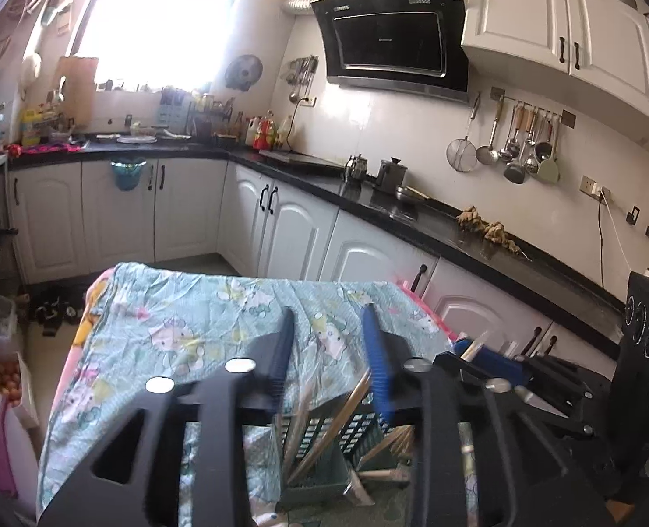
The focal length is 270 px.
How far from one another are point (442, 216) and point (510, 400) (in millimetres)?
1119

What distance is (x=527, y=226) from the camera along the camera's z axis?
0.94 meters

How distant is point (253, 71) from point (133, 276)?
1852mm

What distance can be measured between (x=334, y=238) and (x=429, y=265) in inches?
14.39

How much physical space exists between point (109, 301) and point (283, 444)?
1.390 feet

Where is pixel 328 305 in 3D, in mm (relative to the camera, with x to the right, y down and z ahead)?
(8, 93, 593)

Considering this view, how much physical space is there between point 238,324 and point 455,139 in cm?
121.5

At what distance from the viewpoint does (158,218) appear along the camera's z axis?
4.005ft

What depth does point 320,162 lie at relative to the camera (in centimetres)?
142.2

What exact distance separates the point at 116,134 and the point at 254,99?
105.7 cm

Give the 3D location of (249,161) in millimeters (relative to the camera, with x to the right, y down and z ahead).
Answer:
(-363, -492, 1208)

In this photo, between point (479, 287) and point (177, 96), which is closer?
point (479, 287)

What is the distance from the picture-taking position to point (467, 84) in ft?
2.90

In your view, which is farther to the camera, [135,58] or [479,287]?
[135,58]

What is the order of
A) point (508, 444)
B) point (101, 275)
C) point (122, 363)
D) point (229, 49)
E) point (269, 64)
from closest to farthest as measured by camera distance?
point (508, 444)
point (122, 363)
point (101, 275)
point (229, 49)
point (269, 64)

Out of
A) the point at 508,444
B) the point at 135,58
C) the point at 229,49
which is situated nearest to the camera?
the point at 508,444

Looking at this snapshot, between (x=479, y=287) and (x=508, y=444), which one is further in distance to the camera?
(x=479, y=287)

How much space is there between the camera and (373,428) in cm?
24.9

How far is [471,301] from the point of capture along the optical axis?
2.205ft

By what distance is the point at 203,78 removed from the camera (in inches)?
56.04

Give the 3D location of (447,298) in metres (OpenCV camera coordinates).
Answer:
(0.356, 0.105, 0.722)

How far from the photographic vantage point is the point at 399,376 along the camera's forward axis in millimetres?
73

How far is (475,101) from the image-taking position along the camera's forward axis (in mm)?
963
